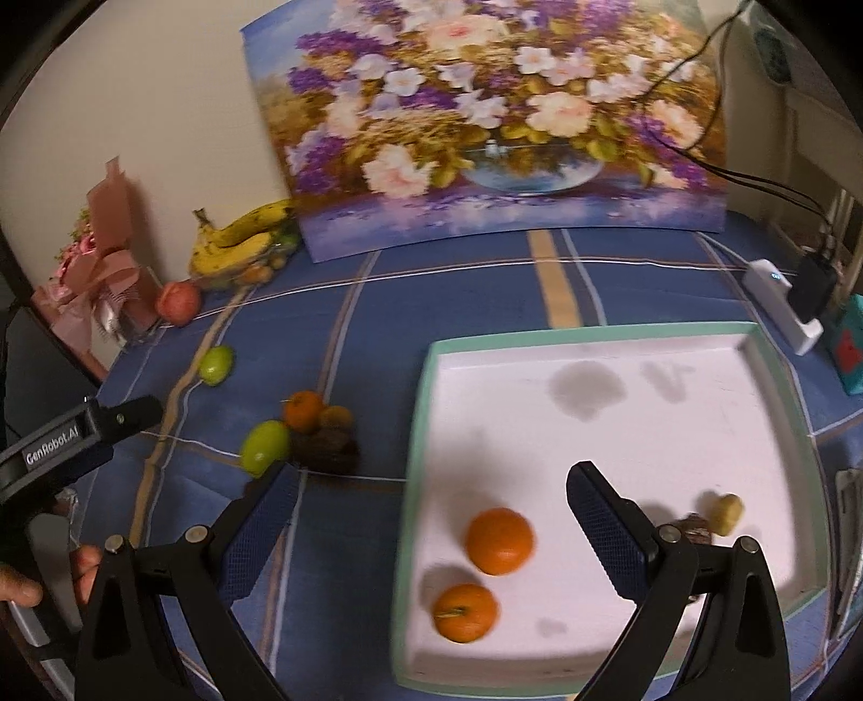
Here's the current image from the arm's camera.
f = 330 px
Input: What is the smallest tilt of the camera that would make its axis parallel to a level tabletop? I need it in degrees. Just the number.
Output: 48
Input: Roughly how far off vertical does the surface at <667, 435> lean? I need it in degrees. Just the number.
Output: 89
